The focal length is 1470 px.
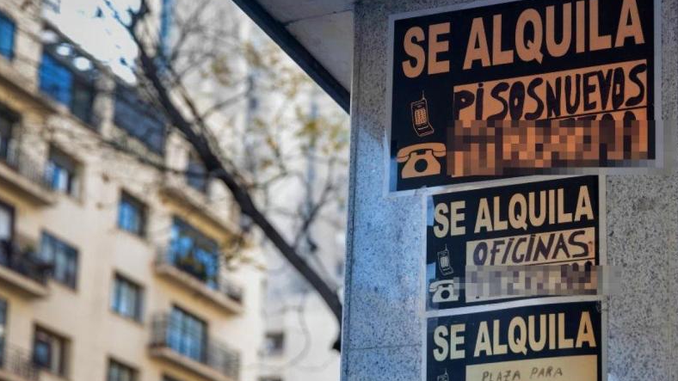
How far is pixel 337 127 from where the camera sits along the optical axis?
46.7 feet

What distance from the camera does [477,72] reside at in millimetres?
4741

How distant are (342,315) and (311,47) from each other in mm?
1229

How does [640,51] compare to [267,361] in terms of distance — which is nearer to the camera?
[640,51]

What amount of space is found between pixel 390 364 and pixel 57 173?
1312 inches

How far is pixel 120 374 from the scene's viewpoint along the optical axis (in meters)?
38.7

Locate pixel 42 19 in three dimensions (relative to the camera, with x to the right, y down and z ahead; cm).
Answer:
(-188, -109, 936)

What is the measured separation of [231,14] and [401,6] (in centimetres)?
1912

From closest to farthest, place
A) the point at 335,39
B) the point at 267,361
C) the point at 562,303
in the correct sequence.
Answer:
the point at 562,303 < the point at 335,39 < the point at 267,361

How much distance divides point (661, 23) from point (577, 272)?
0.82 m

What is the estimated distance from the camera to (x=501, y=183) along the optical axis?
4556 mm

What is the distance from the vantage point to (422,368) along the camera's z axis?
4452 mm

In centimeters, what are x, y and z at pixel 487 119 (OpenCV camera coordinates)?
(47, -22, 467)

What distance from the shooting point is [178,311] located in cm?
4190

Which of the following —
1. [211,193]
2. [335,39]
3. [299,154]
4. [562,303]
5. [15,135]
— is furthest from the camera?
[211,193]

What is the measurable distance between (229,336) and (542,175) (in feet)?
132

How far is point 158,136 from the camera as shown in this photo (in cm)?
4072

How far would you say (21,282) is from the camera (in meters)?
34.1

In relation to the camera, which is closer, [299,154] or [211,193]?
[299,154]

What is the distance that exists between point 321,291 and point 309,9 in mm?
4809

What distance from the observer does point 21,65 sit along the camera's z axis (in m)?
35.6

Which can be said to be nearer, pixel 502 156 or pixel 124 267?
pixel 502 156

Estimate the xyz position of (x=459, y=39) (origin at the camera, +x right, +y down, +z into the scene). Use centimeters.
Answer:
(40, -50, 484)
